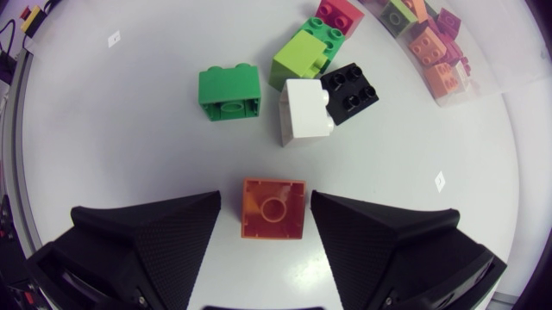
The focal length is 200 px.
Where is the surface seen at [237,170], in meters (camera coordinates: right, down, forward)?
(-0.019, 0.016, 0.119)

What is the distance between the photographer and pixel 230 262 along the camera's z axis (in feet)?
0.356

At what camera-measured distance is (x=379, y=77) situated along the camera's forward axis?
14.1 centimetres

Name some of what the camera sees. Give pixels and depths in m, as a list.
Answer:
- black brick [349, 93]: 0.116 m
- green brick [230, 93]: 0.094 m
- red brick [338, 15]: 0.118 m
- white brick [306, 114]: 0.095 m
- lime brick [302, 57]: 0.101 m
- orange brick [274, 207]: 0.100 m

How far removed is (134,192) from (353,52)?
7.95 inches

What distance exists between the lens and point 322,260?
0.113 metres

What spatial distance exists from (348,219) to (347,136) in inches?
2.89

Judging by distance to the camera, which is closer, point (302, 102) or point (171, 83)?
point (302, 102)

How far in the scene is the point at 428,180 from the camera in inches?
5.11

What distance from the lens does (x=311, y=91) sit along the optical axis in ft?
0.320

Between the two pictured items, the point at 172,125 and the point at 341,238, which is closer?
the point at 341,238

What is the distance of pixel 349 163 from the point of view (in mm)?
126

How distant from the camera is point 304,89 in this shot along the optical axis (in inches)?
3.83

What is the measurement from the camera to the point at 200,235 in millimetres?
85

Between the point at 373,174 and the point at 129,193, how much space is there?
0.569 feet

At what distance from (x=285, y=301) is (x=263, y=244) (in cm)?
5.1

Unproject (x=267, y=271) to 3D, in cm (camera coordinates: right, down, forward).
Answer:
(0.0, 8.3, 10.9)

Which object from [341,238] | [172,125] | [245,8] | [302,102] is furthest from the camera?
[245,8]
